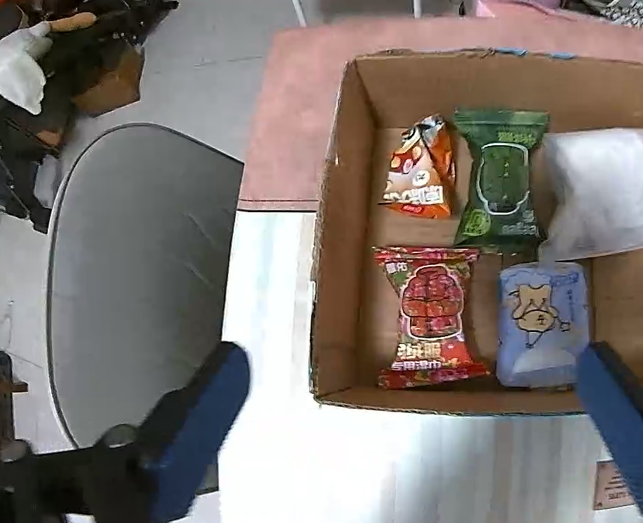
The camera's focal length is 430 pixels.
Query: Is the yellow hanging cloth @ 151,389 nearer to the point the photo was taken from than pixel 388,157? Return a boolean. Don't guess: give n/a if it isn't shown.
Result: n/a
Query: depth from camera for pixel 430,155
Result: ~12.8 in
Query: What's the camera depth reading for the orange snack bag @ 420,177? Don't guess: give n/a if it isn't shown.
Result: ~12.5 in
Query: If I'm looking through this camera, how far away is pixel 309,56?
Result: ~17.3 in
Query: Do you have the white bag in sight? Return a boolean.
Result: true
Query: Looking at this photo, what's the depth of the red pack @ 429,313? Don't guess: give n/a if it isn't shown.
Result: ~12.0 in
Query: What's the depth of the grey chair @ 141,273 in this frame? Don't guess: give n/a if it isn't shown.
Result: ~15.2 in
